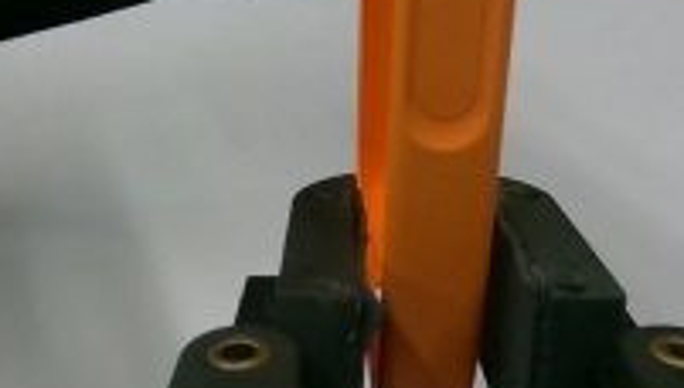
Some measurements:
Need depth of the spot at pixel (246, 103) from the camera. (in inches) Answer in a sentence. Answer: Measured from the camera, the spot at pixel (246, 103) is 15.2 inches away.
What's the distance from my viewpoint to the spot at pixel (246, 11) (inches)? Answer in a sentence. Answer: Looking through the camera, the spot at pixel (246, 11) is about 18.8 inches away.
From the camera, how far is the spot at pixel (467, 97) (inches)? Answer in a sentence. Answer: The camera is separated from the spot at pixel (467, 97) by 3.1 inches.
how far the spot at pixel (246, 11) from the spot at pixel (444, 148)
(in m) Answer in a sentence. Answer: The direct distance between the spot at pixel (246, 11) and the spot at pixel (444, 148) works out to 0.420 metres.
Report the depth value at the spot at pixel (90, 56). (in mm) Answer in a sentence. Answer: The distance between the lens and the spot at pixel (90, 56) is 455 millimetres.
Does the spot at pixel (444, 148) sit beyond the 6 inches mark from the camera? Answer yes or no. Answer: No.
